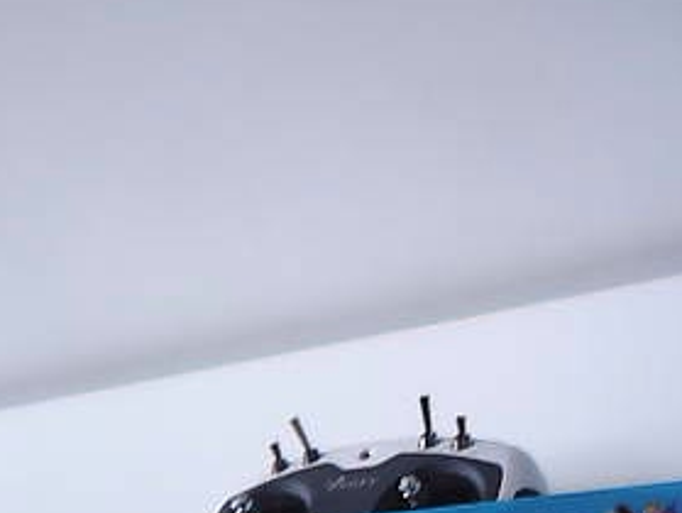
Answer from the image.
Question: What depth does the camera see the spot at <18, 208> at, in cm? Just the number.
Answer: 78.7

Question: Let me know the depth of the spot at <62, 79>. I need it in cm. Just the number.
Answer: 71.0

Question: delta depth the spot at <3, 277> vs the spot at <116, 79>, in cm? Just the number.
Answer: 13.0

Question: How far apart are the spot at <69, 74> and the spot at <243, 211> in real space, point to point, in cm? Just the number.
Answer: 13.0

Question: How much more depth does the spot at <243, 211> have than the spot at <543, 79>, in cm? Just the number.
Answer: 11.4

Question: Distance of the spot at <69, 74> from the lens, in cm? Just the number.
Answer: 70.6

Question: Distance from the spot at <543, 79> to the spot at <3, 277>, in cm? Just the number.
Answer: 41.8

